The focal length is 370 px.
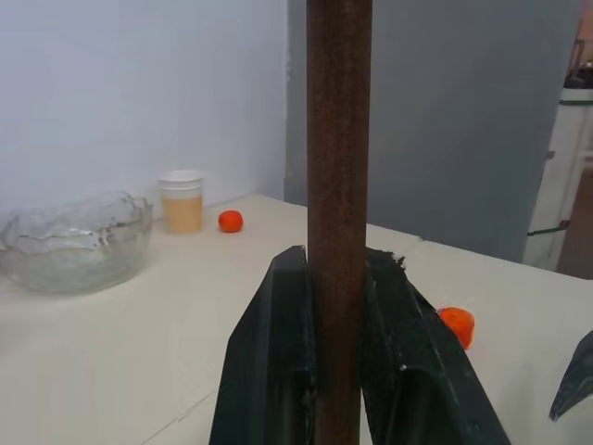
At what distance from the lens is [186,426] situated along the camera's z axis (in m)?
0.251

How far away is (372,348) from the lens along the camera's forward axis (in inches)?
2.72

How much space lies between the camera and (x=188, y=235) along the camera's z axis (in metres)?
0.604

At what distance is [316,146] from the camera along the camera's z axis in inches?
2.73

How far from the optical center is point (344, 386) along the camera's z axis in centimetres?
7.7

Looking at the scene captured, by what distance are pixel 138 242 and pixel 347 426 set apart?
428mm

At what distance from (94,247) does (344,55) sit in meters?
0.418

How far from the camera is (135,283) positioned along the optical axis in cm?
44.7

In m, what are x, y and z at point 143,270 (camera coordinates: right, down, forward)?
(-0.204, 0.059, 0.482)

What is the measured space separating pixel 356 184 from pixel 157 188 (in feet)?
2.090

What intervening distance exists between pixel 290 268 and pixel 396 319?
0.024 m

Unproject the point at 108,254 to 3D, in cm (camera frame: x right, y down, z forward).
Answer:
(-21.9, 3.4, 42.1)

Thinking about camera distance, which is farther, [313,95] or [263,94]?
[263,94]

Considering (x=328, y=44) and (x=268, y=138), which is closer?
(x=328, y=44)

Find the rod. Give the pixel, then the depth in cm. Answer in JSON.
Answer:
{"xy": [340, 139], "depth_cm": 6.8}

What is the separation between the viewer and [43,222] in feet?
1.580

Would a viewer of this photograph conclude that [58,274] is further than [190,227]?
No

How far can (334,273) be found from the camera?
0.073m
